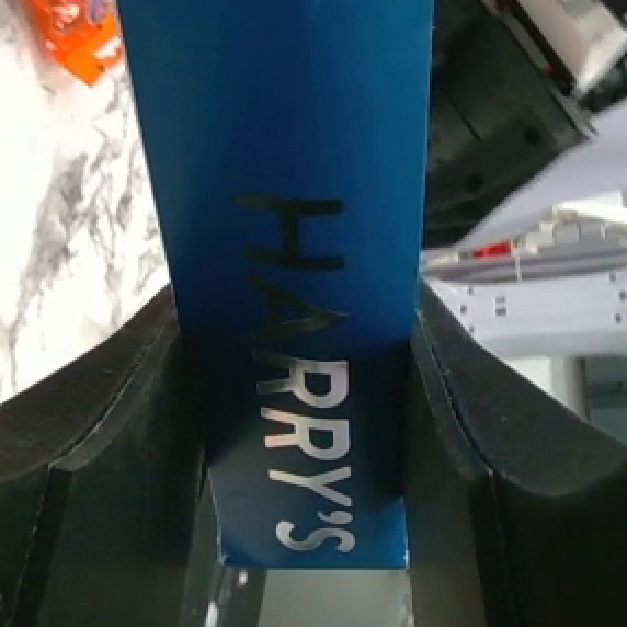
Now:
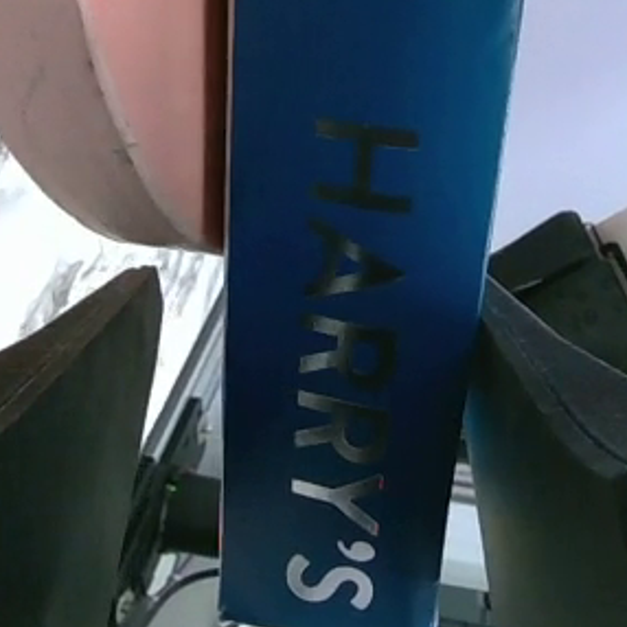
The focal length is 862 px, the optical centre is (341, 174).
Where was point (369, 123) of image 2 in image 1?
moved
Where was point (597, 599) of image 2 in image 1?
on the gripper
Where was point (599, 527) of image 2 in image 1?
on the gripper
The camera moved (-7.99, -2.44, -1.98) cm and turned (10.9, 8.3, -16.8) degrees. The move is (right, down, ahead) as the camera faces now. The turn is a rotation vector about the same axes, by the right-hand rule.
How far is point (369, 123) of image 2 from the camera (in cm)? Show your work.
In image 1: it moved, so can't triangulate
Depth ~ 9.8 cm
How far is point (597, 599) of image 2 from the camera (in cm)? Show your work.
In image 1: it moves with the camera, so can't triangulate
Depth ~ 6.8 cm
